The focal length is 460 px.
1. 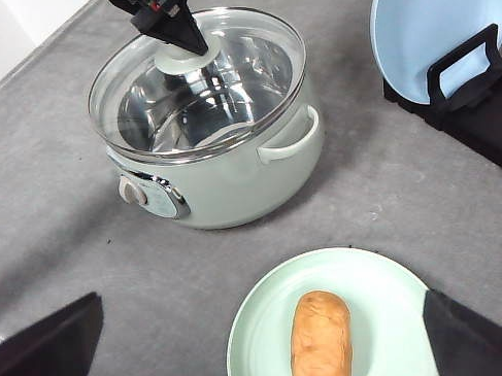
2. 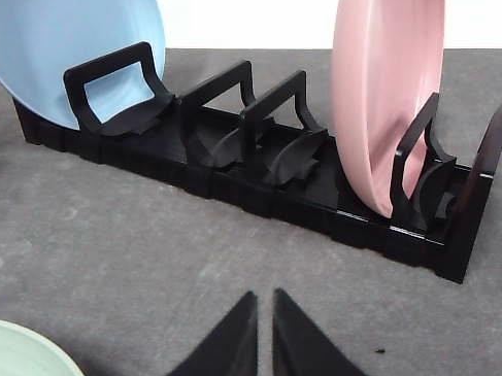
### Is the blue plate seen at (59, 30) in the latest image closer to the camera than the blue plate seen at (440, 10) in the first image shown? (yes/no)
yes

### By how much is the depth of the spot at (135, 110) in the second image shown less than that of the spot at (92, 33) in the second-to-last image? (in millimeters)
476 mm

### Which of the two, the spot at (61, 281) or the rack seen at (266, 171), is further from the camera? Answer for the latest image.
the rack seen at (266, 171)

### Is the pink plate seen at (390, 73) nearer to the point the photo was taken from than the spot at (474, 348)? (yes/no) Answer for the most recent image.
no

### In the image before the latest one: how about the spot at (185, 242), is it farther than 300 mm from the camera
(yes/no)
yes

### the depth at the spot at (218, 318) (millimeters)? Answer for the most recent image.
267 mm

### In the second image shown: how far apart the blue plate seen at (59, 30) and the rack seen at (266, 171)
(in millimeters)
240 mm

